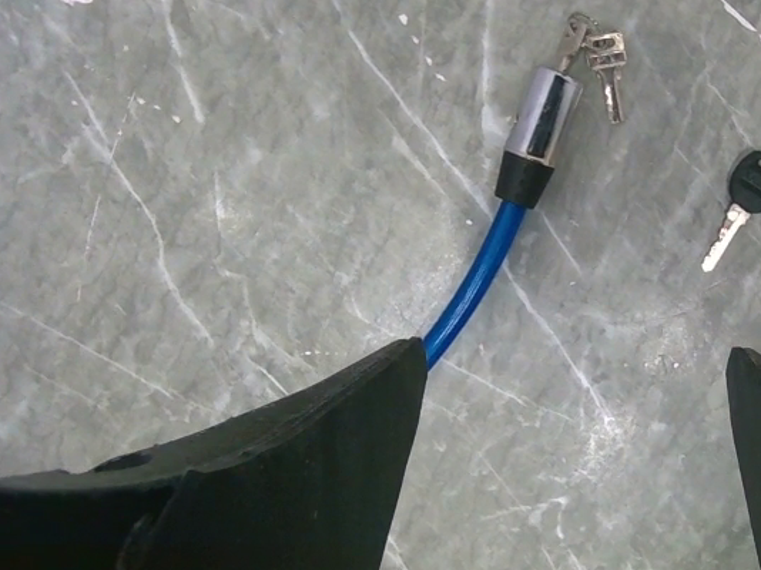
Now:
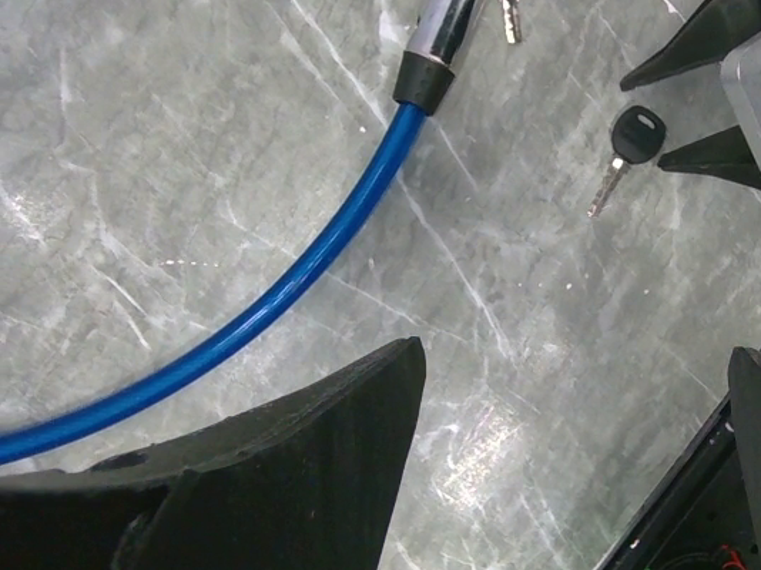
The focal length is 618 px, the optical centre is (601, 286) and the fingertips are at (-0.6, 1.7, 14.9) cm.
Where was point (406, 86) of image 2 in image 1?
[506, 185]
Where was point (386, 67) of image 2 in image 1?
[490, 160]
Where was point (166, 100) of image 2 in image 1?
[297, 209]
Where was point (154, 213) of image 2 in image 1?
[293, 310]
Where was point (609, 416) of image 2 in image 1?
[718, 492]
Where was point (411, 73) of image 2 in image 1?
[510, 173]
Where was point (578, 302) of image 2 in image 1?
[686, 380]
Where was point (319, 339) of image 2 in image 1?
[437, 419]
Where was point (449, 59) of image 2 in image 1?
[546, 155]
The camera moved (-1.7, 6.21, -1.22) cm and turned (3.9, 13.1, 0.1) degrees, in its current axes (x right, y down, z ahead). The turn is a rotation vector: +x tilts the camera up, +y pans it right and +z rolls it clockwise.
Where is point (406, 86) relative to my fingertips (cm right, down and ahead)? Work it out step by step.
Same point in image 1: (506, 185)
Lens distortion: small
Corrected for the turn = (506, 185) rotated by (-3.9, -13.1, -0.1) degrees = (355, 223)
Disparity in y = 223 - 86 = 137 px
Pixels from centre = 223 - 286 = -63 px
Depth = (focal length * move down - pixels from centre * move ahead) / disparity = (618 * 6.21 - (-63) * (-1.22)) / 137 = (3837.78 - 76.86) / 137 = 3760.92 / 137 = 27.5 cm
Right of the camera = (x - centre x) * depth / focal length = (406 - 601) * 27.5 / 618 = -8.7 cm
Down from the camera = (y - centre y) * depth / focal length = (86 - 286) * 27.5 / 618 = -8.9 cm
From the fingertips = (right, down, depth) - fingertips = (-8.7, -8.9, 27.5) - (-0.6, 1.7, 14.9) = (-8.1, -10.6, 12.6) cm
If I closed now, would that point be between the fingertips? no
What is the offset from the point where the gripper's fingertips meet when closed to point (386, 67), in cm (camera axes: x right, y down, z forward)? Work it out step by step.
Same point in image 1: (490, 160)
Lens distortion: small
Corrected for the turn = (490, 160) rotated by (-3.9, -13.1, -0.1) degrees = (337, 196)
Disparity in y = 196 - 67 = 129 px
Pixels from centre = 196 - 286 = -90 px
Depth = (focal length * move down - pixels from centre * move ahead) / disparity = (618 * 6.21 - (-90) * (-1.22)) / 129 = (3837.78 - 109.8) / 129 = 3727.98 / 129 = 28.9 cm
Right of the camera = (x - centre x) * depth / focal length = (386 - 601) * 28.9 / 618 = -10.1 cm
Down from the camera = (y - centre y) * depth / focal length = (67 - 286) * 28.9 / 618 = -10.2 cm
From the fingertips = (right, down, depth) - fingertips = (-10.1, -10.2, 28.9) - (-0.6, 1.7, 14.9) = (-9.5, -11.9, 14.0) cm
If I closed now, would that point be between the fingertips? no
